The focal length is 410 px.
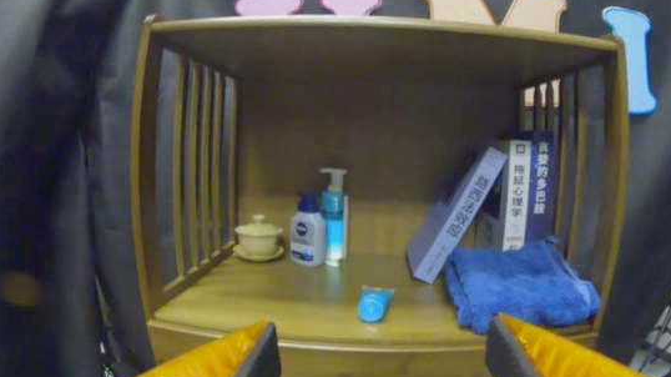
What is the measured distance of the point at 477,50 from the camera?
0.444m

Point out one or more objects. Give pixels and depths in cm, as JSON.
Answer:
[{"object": "small blue tube", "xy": [374, 305], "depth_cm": 46.8}, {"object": "small lidded cup", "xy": [260, 239], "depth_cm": 66.9}, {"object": "dark blue bottle", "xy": [308, 231], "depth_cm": 66.3}, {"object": "folded blue towel", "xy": [519, 286], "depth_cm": 42.5}, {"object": "wooden cabinet", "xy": [374, 230], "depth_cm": 75.4}, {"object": "countertop", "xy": [312, 305], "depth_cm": 51.3}]

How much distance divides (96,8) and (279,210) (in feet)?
2.077

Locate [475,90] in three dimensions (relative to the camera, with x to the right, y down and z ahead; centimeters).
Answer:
(25.9, -21.0, 71.0)

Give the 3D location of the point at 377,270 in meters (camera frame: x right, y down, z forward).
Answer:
(0.067, 0.156, 0.664)

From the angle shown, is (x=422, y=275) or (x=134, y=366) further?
(x=134, y=366)

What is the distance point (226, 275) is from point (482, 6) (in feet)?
2.531

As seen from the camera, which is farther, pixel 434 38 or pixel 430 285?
pixel 430 285

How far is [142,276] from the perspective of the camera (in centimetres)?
42.9

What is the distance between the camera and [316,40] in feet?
1.451

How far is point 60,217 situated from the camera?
718 millimetres

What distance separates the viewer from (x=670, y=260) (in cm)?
82.6

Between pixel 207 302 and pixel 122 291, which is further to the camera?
pixel 122 291

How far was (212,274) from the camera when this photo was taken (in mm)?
610

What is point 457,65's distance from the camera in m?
0.532

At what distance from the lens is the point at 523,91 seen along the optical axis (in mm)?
677

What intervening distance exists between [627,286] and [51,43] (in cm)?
146.0

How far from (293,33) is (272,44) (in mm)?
58
